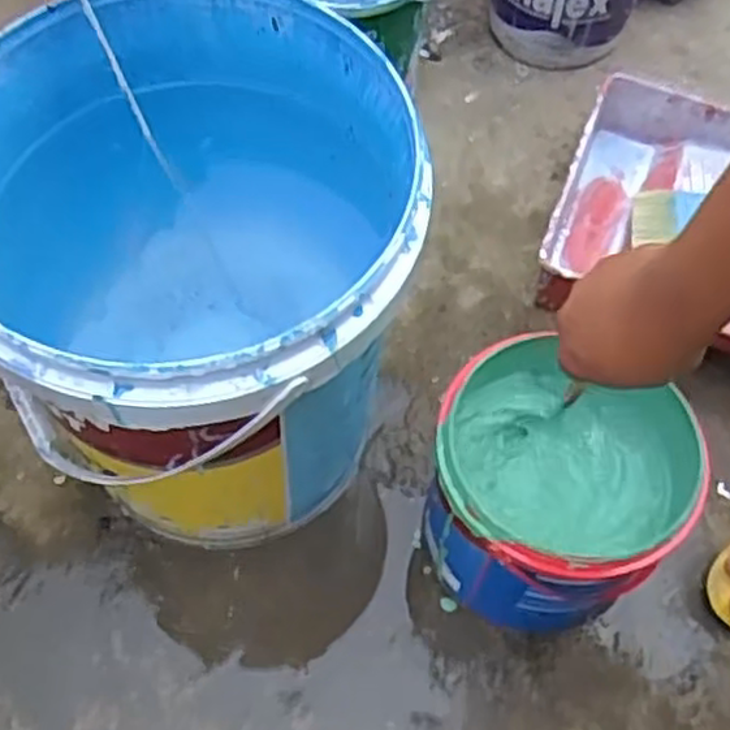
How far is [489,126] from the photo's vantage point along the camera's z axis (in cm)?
106.3

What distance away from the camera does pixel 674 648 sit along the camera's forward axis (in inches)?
30.13

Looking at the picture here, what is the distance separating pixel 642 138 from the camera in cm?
104.2

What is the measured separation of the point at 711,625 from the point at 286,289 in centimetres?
45.9

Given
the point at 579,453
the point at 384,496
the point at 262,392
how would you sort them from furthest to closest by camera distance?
1. the point at 384,496
2. the point at 579,453
3. the point at 262,392

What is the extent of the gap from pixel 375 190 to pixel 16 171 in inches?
10.50

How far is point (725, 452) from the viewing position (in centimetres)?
87.1

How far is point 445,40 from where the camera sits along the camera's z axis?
1.18 meters

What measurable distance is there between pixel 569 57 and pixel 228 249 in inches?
22.19

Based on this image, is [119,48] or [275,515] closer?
[119,48]

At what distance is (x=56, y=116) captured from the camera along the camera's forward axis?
66.4 cm

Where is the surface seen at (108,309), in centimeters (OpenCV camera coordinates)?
(-21.9, -4.8, 75.8)

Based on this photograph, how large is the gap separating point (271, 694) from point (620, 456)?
1.113 feet

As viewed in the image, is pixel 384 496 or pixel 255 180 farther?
pixel 384 496

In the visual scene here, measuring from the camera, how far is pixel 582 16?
40.43 inches

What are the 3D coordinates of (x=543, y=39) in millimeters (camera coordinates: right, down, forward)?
(207, -381, 1069)

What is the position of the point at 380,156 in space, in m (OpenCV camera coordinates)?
(0.010, -0.146, 0.634)

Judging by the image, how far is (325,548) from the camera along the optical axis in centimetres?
85.7

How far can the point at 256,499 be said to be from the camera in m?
0.78

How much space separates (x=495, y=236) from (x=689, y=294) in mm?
514

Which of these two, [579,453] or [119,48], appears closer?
[119,48]

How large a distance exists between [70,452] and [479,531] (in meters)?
0.29

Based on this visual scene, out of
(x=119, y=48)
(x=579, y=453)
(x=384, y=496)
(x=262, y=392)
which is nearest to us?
(x=262, y=392)
